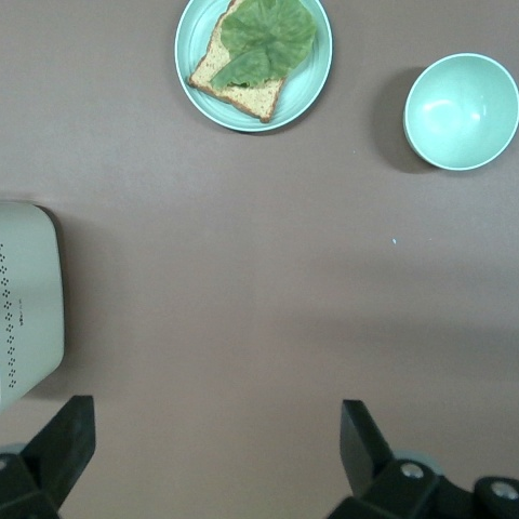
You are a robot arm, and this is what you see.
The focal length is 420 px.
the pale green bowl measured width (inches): 5.2
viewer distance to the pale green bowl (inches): 20.9
